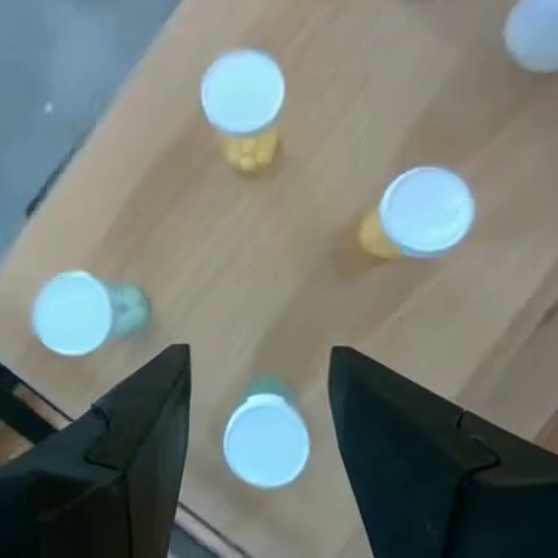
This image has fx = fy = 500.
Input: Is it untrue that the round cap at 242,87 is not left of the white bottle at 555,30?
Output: yes
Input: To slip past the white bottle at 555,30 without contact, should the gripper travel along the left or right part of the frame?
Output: left
